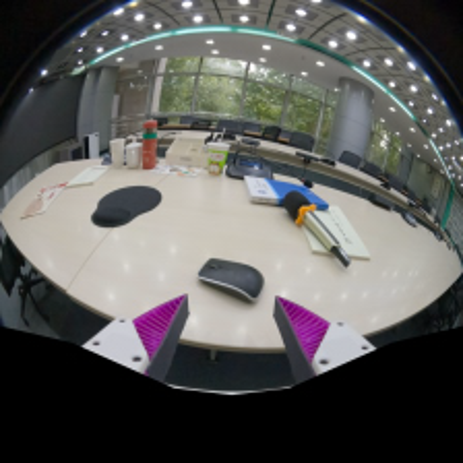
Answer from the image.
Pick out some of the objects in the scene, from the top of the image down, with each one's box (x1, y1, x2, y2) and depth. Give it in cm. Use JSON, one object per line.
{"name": "black office chair", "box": [180, 116, 194, 126], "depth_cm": 382.4}
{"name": "red bottle", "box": [143, 120, 157, 169], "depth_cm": 63.6}
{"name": "black office chair", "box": [215, 120, 242, 134], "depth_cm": 253.4}
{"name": "black office chair", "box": [190, 120, 213, 130], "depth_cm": 253.4}
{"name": "black office chair", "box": [263, 126, 281, 141], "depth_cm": 269.3}
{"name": "black office chair", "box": [289, 132, 314, 151], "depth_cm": 282.9}
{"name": "white cup", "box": [110, 138, 126, 167], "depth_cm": 64.9}
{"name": "white cup", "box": [126, 143, 143, 169], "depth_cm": 66.0}
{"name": "black office chair", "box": [339, 151, 362, 169], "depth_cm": 286.1}
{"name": "black office chair", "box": [360, 161, 384, 178], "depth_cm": 306.2}
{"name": "open notebook", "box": [66, 165, 107, 188], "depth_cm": 60.5}
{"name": "blue and white book", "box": [244, 176, 329, 211], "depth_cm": 60.4}
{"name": "black mouse pad", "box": [91, 186, 161, 227], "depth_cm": 43.7}
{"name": "black microphone", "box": [281, 190, 351, 267], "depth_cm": 47.3}
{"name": "open notebook", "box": [302, 205, 370, 260], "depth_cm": 54.9}
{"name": "black computer mouse", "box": [198, 258, 265, 302], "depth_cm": 27.0}

